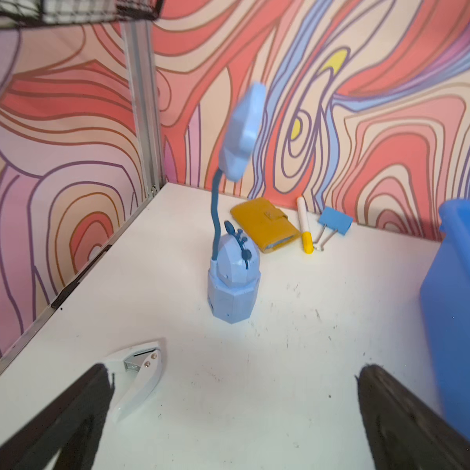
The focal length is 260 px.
> Should a stitched panorama frame go on the right or left edge to reveal more space on the yellow wallet's side of the gripper?
A) left
B) right
B
> To get the yellow wallet farther from the gripper, should someone slide it left or right in the camera image?
A) right
B) left
A
